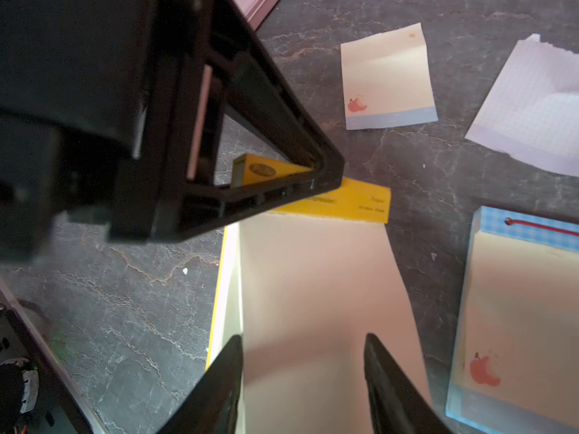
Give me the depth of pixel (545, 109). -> 20.4 cm
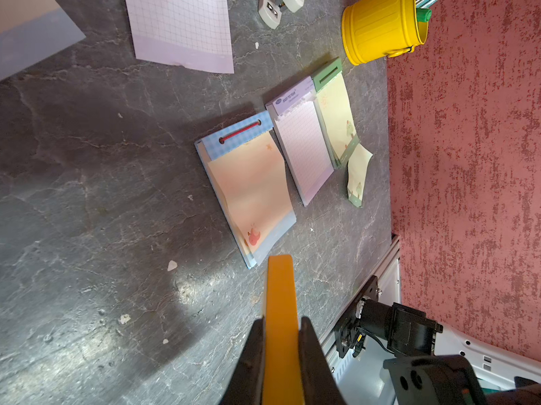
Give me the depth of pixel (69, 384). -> 16.5 cm
